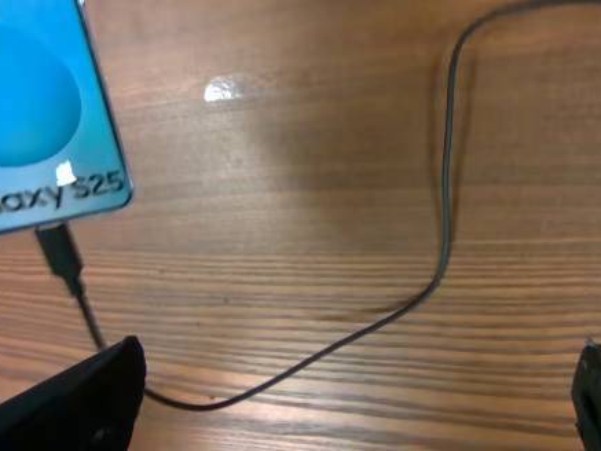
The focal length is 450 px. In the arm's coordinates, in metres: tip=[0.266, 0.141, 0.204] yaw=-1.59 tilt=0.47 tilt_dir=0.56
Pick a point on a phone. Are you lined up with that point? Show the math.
Phone: pixel (26, 169)
Going straight down, the gripper lands at: (446, 242)
Offset right in the picture ≈ -0.141 m
Offset up in the picture ≈ 0.044 m
Picture right, in the arm's axes = (cos(yaw), sin(yaw)) = (cos(-1.59), sin(-1.59)) = (-0.019, -1.000)
Picture up, in the arm's axes = (-sin(yaw), cos(yaw)) = (1.000, -0.019)
Move = offset right × picture right + offset up × picture up = -0.141 × (-0.019, -1.000) + 0.044 × (1.000, -0.019) = (0.047, 0.140) m
New position = tip + move = (0.266, 0.141) + (0.047, 0.140) = (0.313, 0.281) m
Distance to move = √(0.047² + 0.140²) = 0.148 m
Lined up (within 0.02 m)? 0.148 ≥ 0.02, so no
